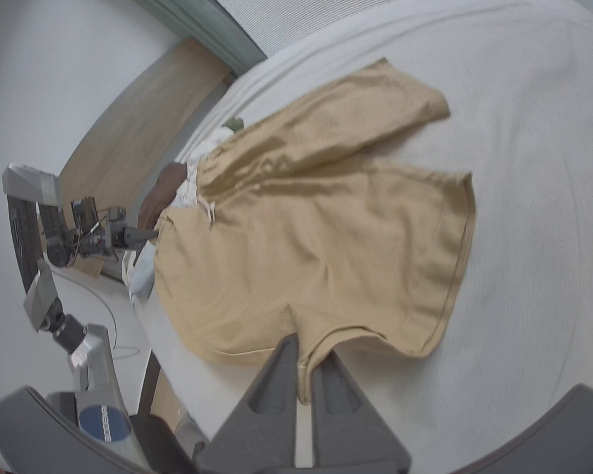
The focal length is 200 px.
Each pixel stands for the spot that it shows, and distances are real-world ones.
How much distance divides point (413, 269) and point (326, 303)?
74 millimetres

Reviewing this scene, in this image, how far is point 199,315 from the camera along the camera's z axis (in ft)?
0.733

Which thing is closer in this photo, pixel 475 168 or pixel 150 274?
pixel 475 168

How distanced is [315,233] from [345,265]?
5.1cm

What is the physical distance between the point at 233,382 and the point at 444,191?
11.21 inches

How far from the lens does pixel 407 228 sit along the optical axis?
152mm

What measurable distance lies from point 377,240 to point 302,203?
0.342ft

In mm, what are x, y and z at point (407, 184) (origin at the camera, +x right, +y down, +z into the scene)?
(103, -49, 166)

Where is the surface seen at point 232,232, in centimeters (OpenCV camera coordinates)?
(-9.3, -0.6, 28.1)

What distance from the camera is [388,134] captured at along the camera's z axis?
0.589 ft

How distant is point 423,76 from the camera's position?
205mm

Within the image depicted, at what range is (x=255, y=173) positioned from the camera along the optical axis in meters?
0.295

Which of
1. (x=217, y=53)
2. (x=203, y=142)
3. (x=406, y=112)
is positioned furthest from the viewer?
(x=217, y=53)

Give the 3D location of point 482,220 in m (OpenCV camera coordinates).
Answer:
(0.138, -0.012, 0.114)

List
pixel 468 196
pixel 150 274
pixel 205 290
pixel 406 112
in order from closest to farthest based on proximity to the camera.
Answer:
pixel 468 196
pixel 406 112
pixel 205 290
pixel 150 274

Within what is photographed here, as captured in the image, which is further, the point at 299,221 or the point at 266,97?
the point at 266,97

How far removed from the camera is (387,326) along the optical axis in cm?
12.9

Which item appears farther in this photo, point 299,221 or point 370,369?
point 299,221

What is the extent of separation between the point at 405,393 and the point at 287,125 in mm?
371

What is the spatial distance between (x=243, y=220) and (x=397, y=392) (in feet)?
0.851

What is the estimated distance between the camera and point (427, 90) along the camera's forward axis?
0.191 meters

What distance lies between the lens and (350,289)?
16.0 centimetres

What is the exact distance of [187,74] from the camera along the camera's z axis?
2.996 ft
